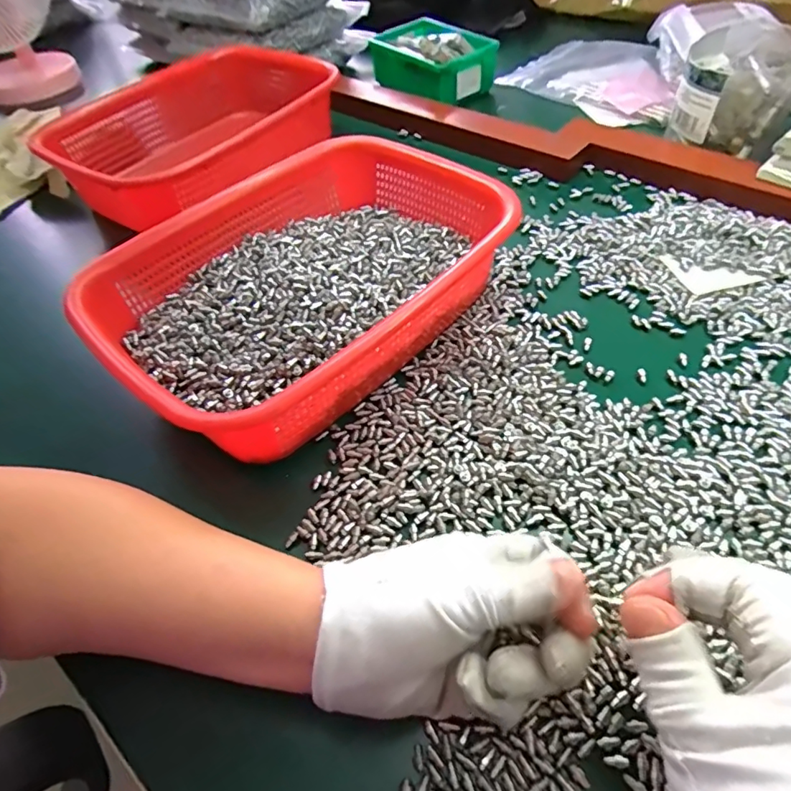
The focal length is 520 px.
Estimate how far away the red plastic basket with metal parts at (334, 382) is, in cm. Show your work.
Opposite edges: (147, 406), (467, 167)
Actual size ≈ 29.0 cm
Apparent size = √((467 − 147)² + (406 − 167)²) = 399 px
Depth = focal length × actual size ÷ apparent size = 520 × 29.0 ÷ 399 = 37.8 cm
